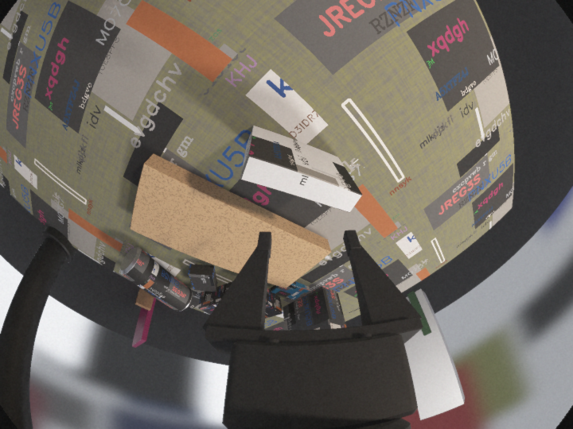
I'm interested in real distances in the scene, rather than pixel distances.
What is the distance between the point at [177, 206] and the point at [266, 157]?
13.1 centimetres.

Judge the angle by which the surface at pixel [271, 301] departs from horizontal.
89 deg.

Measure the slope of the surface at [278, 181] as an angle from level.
0 deg.

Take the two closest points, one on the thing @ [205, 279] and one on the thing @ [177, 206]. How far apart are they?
3.5 centimetres.

